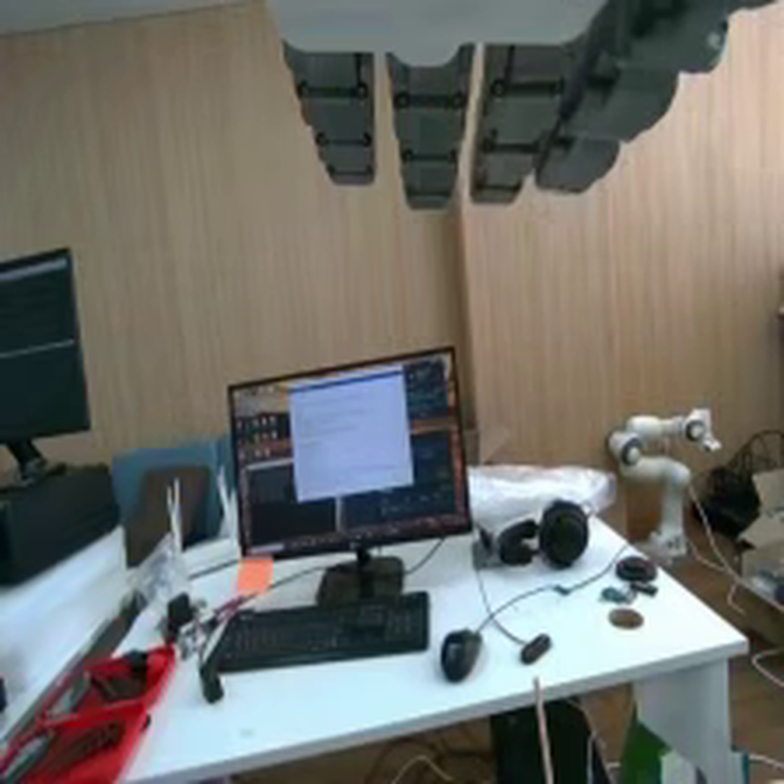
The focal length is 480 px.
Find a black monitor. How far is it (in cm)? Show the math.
Location: (362, 460)
Edges: (239, 490), (462, 467)
Apparent size = sqrt((462 - 239)**2 + (490 - 467)**2) = 224 px
Real size ~ 51.0 cm
Depth = focal length * real size / apparent size = 480 * 51.0 / 224 = 109.3 cm
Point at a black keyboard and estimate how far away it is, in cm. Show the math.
Location: (400, 624)
Edges: (217, 644), (429, 621)
Apparent size = sqrt((429 - 217)**2 + (644 - 621)**2) = 213 px
Real size ~ 42.9 cm
Depth = focal length * real size / apparent size = 480 * 42.9 / 213 = 96.7 cm
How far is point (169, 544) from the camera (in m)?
1.13
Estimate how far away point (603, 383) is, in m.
2.59
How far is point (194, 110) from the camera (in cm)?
254.0
